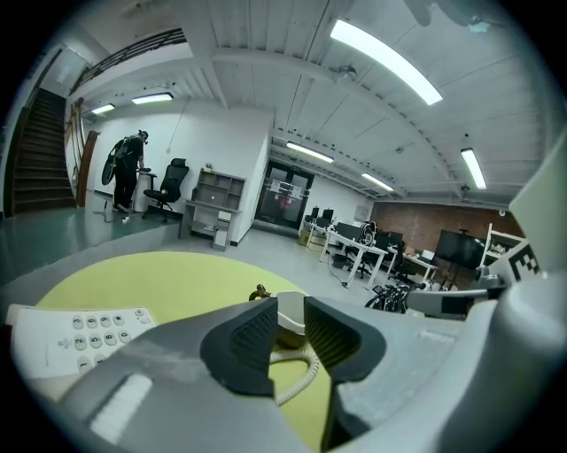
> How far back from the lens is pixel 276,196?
About 4.31 m
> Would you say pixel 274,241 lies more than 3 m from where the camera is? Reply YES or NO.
YES
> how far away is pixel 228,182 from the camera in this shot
About 2.21 m
